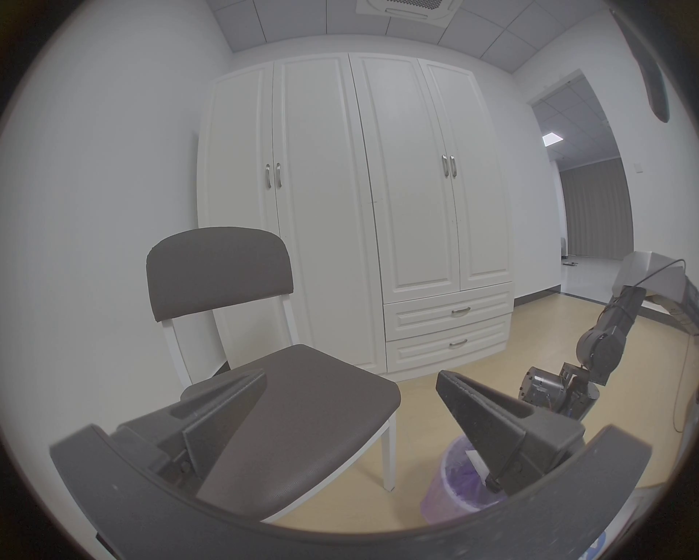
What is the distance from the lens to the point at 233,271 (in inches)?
17.22

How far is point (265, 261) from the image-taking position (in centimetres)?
50.2

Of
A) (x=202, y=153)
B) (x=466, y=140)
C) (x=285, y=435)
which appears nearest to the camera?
(x=285, y=435)

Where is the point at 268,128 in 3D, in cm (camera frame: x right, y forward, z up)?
(-36.1, 65.9, 68.0)

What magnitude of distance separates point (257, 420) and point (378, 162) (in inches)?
36.49

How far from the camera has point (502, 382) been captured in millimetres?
701

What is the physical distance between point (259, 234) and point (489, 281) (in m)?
1.06

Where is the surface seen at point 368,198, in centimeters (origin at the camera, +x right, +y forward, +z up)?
(8.2, 74.8, 34.7)

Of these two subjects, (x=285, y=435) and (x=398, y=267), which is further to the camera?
(x=398, y=267)

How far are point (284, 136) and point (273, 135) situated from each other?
0.05m

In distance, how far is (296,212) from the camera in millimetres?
735

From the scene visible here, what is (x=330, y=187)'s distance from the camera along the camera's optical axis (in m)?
0.73

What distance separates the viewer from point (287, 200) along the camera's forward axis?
0.72m

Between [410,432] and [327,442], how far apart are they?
58.5cm

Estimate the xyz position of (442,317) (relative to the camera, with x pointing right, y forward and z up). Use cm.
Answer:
(45.3, 84.9, -17.7)

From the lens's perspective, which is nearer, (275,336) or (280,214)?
(280,214)

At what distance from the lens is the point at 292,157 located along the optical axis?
2.280ft

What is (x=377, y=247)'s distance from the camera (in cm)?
78.3

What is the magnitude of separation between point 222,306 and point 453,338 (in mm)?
1003

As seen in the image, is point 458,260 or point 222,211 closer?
point 222,211

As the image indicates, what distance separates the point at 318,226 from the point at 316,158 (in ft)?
0.97

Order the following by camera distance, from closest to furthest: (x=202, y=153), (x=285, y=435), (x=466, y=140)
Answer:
(x=285, y=435) < (x=202, y=153) < (x=466, y=140)

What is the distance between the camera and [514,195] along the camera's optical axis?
52.58 inches
